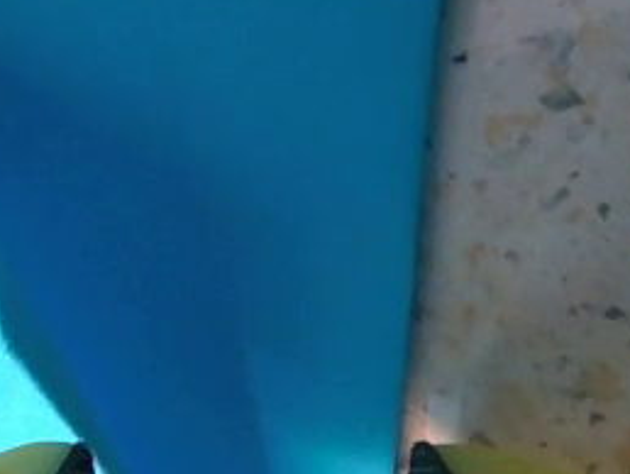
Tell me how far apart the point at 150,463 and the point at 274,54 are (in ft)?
0.20

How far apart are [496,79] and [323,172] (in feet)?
0.07

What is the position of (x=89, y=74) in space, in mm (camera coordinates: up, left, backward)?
(18, 25, -104)

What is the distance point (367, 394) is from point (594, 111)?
39 millimetres

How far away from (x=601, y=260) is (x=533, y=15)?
0.02 m

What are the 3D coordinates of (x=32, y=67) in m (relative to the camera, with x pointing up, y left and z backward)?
(0.020, 0.033, -0.108)

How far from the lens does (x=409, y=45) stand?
0.09 metres

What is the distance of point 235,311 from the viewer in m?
0.11

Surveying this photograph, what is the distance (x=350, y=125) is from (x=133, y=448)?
58mm

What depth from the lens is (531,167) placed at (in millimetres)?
85

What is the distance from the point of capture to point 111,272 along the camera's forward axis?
0.376 feet

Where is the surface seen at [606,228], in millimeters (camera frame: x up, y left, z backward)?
(1, -25, -84)

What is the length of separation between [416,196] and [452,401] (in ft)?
0.07

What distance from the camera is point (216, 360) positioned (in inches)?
4.37

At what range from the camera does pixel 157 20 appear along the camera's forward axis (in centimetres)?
9.7

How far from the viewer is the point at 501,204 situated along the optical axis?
0.09 meters

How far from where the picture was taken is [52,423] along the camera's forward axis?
133 millimetres

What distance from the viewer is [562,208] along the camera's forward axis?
8.5 centimetres
